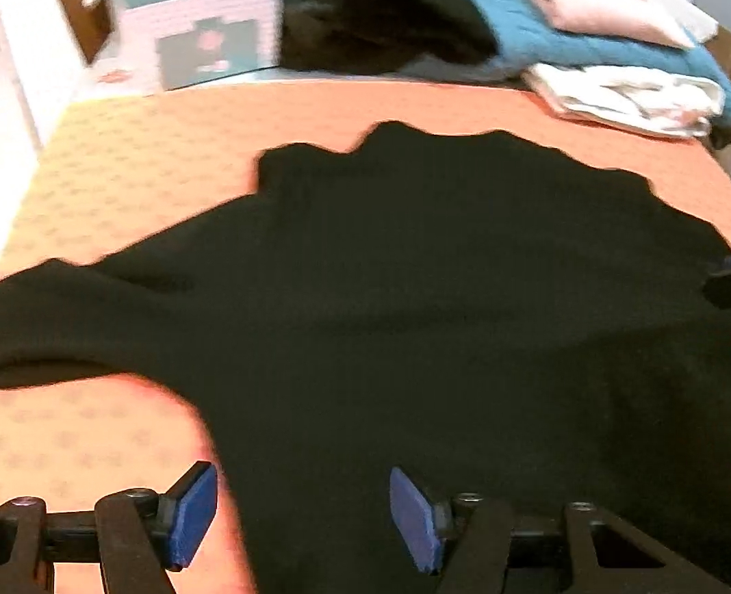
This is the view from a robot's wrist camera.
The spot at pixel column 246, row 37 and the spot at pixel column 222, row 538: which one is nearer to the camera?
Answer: spot at pixel column 222, row 538
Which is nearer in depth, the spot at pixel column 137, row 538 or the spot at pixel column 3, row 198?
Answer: spot at pixel column 137, row 538
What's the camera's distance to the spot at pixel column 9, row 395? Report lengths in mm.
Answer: 250
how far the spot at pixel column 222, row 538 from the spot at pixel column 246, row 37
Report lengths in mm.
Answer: 479
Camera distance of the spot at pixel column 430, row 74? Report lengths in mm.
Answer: 542
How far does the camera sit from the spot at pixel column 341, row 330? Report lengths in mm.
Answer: 296
